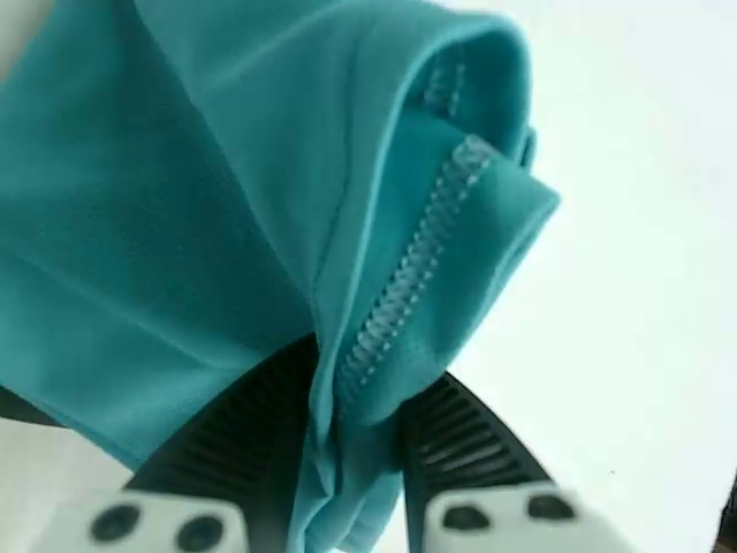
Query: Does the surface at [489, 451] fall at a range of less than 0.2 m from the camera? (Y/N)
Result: Y.
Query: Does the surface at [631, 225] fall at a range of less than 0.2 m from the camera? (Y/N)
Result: N.
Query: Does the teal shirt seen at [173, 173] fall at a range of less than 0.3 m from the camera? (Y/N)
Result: Y.
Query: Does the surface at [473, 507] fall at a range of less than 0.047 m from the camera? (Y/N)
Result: N.
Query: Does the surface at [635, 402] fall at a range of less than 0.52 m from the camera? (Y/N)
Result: Y.
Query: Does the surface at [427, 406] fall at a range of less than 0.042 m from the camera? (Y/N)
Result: N.
